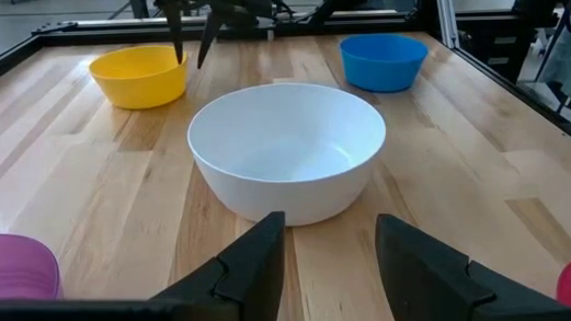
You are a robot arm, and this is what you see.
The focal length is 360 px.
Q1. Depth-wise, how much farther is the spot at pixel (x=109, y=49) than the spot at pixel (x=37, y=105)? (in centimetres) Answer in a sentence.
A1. The distance from the camera to the spot at pixel (x=109, y=49) exceeds that to the spot at pixel (x=37, y=105) by 19.8 cm.

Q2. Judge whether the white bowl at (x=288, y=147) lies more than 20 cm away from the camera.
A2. Yep.

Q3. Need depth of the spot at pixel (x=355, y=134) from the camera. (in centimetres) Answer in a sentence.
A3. The camera sees the spot at pixel (x=355, y=134) at a depth of 32.5 cm.

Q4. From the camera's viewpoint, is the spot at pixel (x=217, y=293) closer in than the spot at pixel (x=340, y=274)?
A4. Yep.

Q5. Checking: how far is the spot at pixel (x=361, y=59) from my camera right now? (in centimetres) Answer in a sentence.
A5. As far as I can tell, the spot at pixel (x=361, y=59) is 45.7 cm from the camera.

